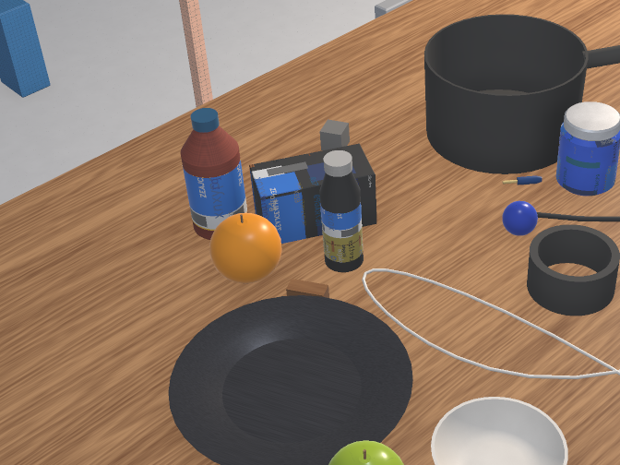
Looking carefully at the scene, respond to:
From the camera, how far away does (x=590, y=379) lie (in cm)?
102.9

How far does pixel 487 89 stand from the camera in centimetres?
144.2

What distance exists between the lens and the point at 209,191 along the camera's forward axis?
1.190 meters

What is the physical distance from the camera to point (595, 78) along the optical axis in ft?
4.770

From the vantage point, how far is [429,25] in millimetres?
1603

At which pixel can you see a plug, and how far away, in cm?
[525,180], 127.2 cm

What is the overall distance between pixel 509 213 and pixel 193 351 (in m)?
0.387

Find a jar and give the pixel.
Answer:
(589, 149)

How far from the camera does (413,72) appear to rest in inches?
59.03

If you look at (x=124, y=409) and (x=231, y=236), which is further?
(x=231, y=236)

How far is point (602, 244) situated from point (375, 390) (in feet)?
0.986

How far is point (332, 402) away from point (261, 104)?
0.561 metres

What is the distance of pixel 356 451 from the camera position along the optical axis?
898mm

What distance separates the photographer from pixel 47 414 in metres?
1.044

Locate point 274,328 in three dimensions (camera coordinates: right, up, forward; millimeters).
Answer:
(-37, -101, 1103)

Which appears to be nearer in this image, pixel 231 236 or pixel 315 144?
pixel 231 236

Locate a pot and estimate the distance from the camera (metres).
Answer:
[518, 69], 1.416 metres

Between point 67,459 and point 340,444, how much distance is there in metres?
0.258

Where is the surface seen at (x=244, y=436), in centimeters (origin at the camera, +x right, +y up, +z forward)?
(-6.1, -19.3, 99.7)

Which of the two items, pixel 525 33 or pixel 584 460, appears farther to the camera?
pixel 525 33
